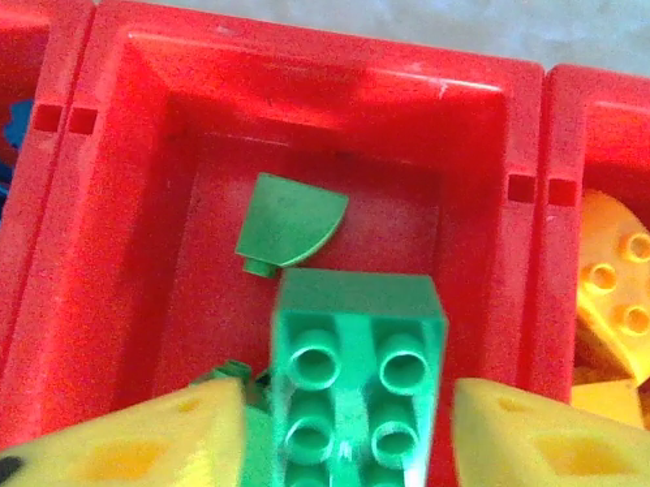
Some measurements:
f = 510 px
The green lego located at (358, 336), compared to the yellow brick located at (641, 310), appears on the left side in the image.
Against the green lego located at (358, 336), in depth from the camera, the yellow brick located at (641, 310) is farther.
